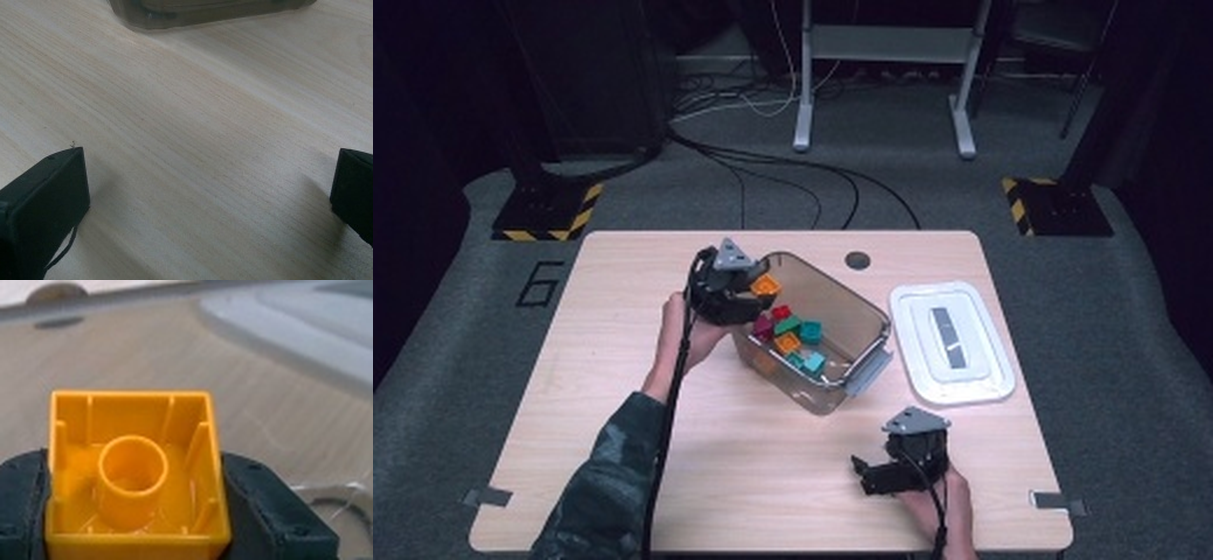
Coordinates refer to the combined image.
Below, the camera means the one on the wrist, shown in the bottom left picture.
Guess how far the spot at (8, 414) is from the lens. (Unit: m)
It's 0.206 m away.
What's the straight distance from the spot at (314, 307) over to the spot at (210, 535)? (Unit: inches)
Around 5.4 in, point to point.
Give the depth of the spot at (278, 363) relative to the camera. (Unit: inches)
About 14.2 in from the camera.
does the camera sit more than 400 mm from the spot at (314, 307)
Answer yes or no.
no
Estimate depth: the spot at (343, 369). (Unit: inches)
Estimated at 14.1 in.
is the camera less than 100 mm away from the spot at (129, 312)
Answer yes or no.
no
